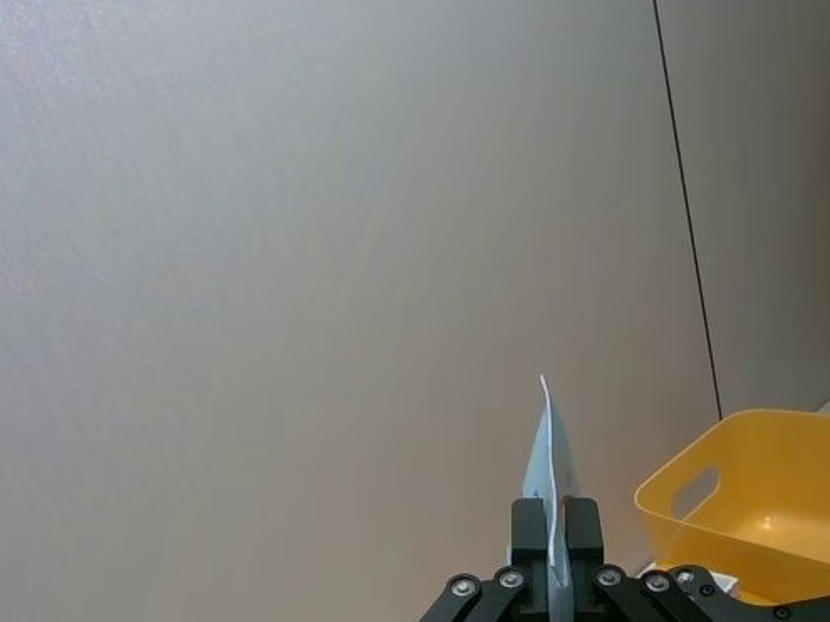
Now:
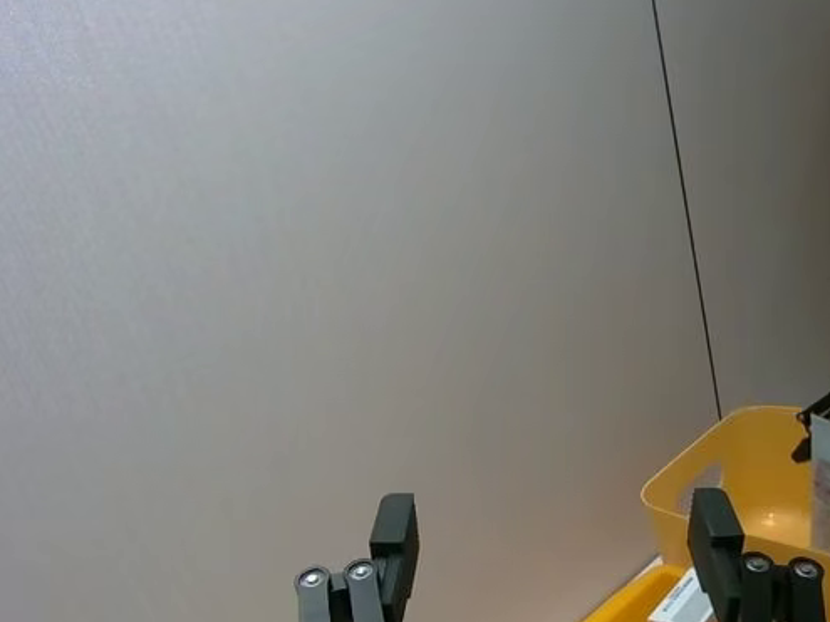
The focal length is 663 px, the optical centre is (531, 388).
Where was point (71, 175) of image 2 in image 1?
[74, 173]
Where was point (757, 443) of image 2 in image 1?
[755, 445]
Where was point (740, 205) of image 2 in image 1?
[741, 207]
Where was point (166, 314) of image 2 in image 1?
[168, 312]
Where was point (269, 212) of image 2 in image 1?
[270, 211]
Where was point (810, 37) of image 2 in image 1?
[813, 41]
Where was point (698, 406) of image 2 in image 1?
[697, 408]
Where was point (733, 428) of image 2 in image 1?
[732, 430]
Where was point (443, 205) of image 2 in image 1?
[444, 205]
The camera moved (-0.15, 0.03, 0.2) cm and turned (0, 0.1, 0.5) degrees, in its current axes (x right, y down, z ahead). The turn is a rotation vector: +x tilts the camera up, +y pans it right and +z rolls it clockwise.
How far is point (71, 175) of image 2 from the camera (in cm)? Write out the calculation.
Same point in image 1: (74, 173)
Lens distortion: small
Without the rotation = (74, 173) rotated by (0, -0.1, -0.5) degrees = (70, 177)
Parallax in y = 177 - 175 = 2 px, too small to triangulate
Depth by eye ≈ 31.6 cm
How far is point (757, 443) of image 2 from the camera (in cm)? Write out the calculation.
Same point in image 1: (755, 445)
Lens distortion: small
Without the rotation = (755, 445) rotated by (0, -0.1, -0.5) degrees = (754, 443)
Parallax in x = 754 - 757 = -3 px, too small to triangulate
Depth by eye ≈ 64.9 cm
